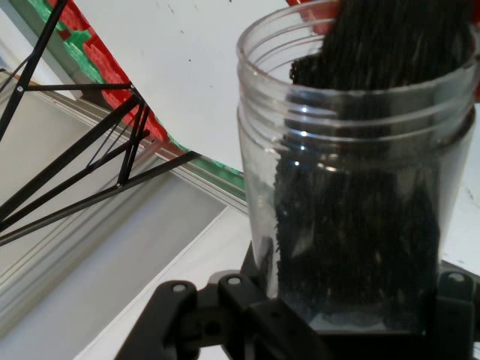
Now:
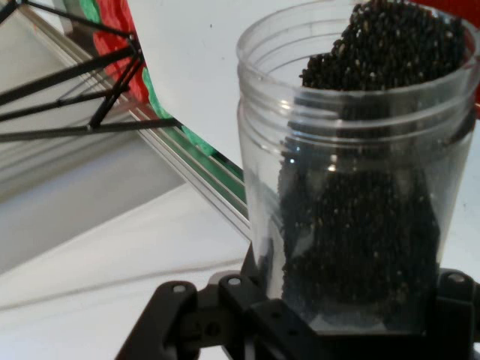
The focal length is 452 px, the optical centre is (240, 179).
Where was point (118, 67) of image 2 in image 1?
[133, 115]
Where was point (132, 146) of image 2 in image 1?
[168, 185]
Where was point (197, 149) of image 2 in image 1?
[228, 171]
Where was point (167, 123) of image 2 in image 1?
[190, 156]
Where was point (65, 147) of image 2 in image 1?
[109, 205]
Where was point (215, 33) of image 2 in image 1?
[195, 66]
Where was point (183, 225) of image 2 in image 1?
[235, 248]
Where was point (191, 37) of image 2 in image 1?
[177, 75]
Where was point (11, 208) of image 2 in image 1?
[77, 279]
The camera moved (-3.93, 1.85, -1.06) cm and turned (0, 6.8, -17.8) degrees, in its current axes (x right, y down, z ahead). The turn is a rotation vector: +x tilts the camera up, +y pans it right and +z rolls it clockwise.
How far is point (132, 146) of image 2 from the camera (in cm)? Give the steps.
In image 1: (168, 185)
Lens distortion: small
Corrected for the turn = (168, 185) rotated by (0, -6.8, 17.8) degrees = (114, 154)
Shift in x = 114 - 132 = -18 px
Pixels from centre = 114 - 240 = -126 px
Depth = (focal length * move right - pixels from centre * move ahead) / shift = (452 * (-3.93) - (-126) * (-1.06)) / (-18) = (-1776.36 - 133.56) / (-18) = -1909.92 / (-18) = 106.1 cm
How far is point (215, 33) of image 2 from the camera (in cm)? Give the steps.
In image 1: (195, 66)
Lens distortion: small
Corrected for the turn = (195, 66) rotated by (0, -6.8, 17.8) degrees = (178, 48)
Shift in x = 178 - 215 = -37 px
Pixels from centre = 178 - 240 = -62 px
Depth = (focal length * move right - pixels from centre * move ahead) / shift = (452 * (-3.93) - (-62) * (-1.06)) / (-37) = (-1776.36 - 65.72) / (-37) = -1842.08 / (-37) = 49.8 cm
